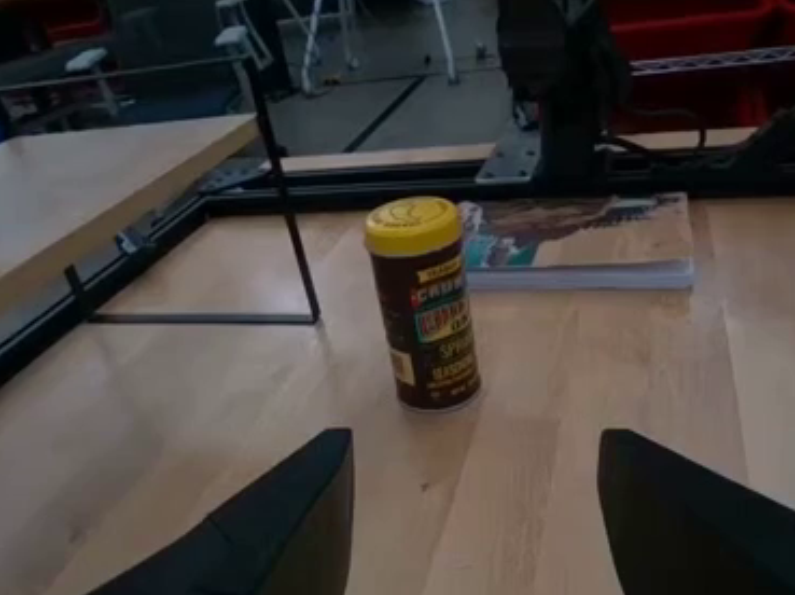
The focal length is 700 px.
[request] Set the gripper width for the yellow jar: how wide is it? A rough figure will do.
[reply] 46 millimetres
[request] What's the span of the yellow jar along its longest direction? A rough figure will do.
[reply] 114 millimetres
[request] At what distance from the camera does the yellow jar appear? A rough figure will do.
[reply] 354 millimetres
